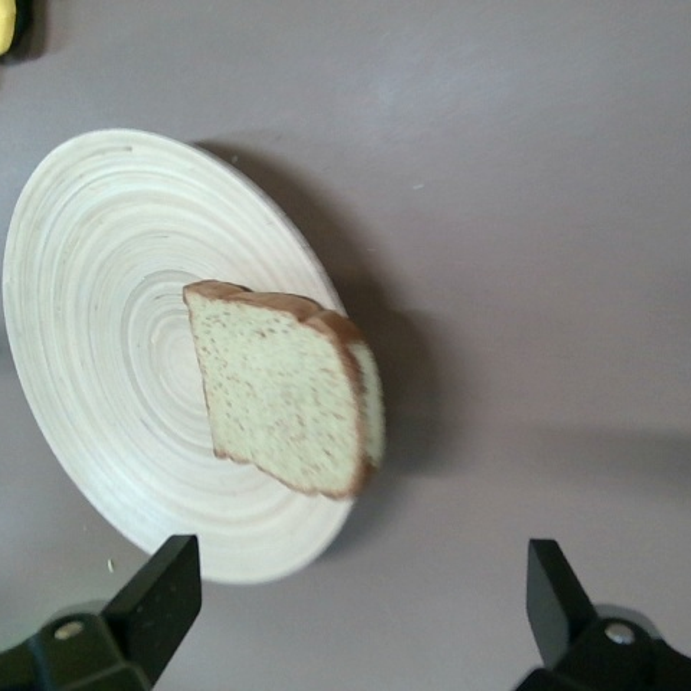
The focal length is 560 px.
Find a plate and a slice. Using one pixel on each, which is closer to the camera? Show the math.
Plate: at (128, 215), depth ≈ 35.0 cm
Slice: at (288, 366), depth ≈ 29.0 cm
Comparison: 29.0 < 35.0
Closer to the camera: slice
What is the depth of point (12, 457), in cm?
54.1
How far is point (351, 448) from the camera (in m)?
0.276
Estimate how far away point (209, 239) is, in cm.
33.2
